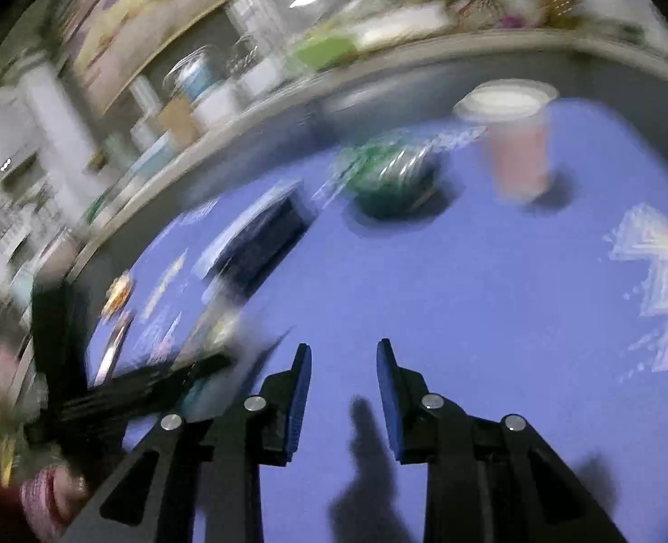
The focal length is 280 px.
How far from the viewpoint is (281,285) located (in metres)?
0.26

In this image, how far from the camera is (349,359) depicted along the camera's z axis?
6.79 inches

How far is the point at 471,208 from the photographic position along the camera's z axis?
0.21 meters

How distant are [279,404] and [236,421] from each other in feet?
0.05

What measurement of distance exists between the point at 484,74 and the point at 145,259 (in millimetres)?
973

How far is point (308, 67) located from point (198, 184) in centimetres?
51.1

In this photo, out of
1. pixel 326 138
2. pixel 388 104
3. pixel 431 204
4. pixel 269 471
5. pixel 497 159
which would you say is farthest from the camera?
pixel 326 138

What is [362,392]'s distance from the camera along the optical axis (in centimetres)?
15.3

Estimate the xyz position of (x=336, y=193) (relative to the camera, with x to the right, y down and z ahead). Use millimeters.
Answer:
(3, -95, 327)

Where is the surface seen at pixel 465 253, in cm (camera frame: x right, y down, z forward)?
(9.4, -1.4, 18.3)

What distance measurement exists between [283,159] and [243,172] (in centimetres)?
12.5

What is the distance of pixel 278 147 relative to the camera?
0.66 m

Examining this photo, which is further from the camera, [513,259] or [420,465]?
[513,259]

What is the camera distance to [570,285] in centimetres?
12.6

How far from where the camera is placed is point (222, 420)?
66 millimetres

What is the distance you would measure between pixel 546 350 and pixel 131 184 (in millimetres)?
1318

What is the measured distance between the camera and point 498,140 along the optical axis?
0.526ft

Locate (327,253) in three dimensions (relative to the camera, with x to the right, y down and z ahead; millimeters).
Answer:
(-6, -17, 255)

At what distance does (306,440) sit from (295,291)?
0.419 ft

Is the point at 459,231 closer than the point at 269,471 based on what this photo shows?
No

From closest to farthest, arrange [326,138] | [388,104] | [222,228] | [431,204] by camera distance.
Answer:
[431,204] → [222,228] → [388,104] → [326,138]

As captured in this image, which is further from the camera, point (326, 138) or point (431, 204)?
point (326, 138)

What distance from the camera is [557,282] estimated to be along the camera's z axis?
132 mm
